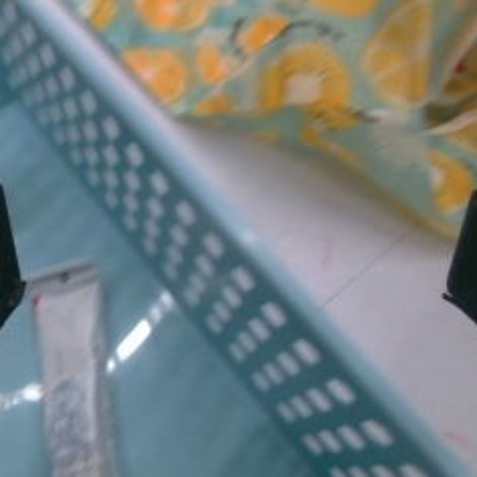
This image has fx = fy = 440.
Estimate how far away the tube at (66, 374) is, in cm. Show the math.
True span: about 2.5 cm
Opposite edges: (42, 377), (105, 371)
Span in the image = sqrt((105 - 42)^2 + (377 - 371)^2) = 63 px
Distance from the camera = focal length * true span / span in the image = 440 * 2.5 / 63 = 17.5 cm
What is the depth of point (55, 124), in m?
0.210
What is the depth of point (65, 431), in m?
0.162
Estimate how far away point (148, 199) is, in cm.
17.0
